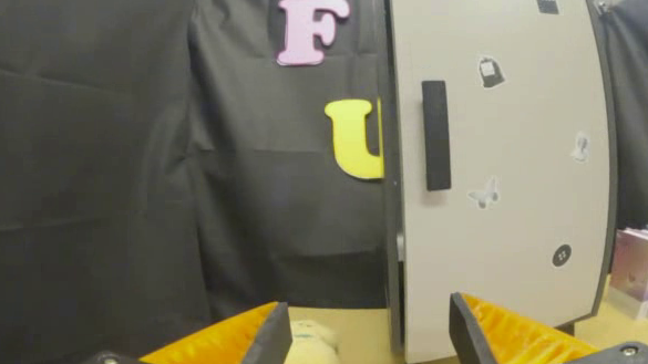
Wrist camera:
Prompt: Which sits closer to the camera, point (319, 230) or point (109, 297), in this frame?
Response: point (109, 297)

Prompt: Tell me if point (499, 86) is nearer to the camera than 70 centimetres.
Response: yes

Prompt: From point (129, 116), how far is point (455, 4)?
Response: 98.2 centimetres

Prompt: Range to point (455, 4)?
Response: 41.4 centimetres

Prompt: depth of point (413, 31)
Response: 41.9 centimetres

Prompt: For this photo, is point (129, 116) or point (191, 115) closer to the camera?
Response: point (129, 116)

